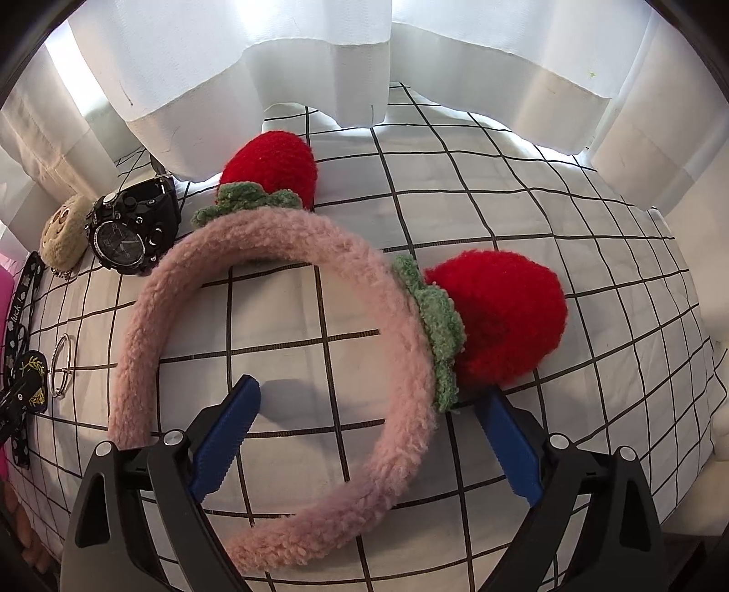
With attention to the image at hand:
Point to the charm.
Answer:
(64, 228)

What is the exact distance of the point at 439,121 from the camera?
0.183m

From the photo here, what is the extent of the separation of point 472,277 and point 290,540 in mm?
115

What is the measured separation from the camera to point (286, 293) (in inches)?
5.05

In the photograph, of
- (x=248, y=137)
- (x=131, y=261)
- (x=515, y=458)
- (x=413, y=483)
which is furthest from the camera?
(x=248, y=137)

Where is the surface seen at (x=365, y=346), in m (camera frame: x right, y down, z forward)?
(-0.001, 0.016, 0.120)

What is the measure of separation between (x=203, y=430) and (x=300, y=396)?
0.048m

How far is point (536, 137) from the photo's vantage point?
15.9cm

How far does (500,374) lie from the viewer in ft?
0.289

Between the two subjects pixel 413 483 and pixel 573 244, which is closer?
pixel 413 483

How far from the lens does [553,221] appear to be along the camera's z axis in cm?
14.6

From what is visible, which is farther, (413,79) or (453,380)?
(413,79)

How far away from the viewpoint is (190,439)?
0.065 m

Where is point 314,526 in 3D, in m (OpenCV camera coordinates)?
(-0.018, 0.075, 0.073)

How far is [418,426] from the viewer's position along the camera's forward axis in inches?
3.18

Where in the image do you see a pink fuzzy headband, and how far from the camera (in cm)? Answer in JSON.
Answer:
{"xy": [283, 255], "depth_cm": 12.2}

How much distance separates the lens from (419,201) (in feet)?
0.485

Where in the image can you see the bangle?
(62,364)

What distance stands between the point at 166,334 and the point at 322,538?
11.9 cm

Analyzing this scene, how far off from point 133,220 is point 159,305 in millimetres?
52
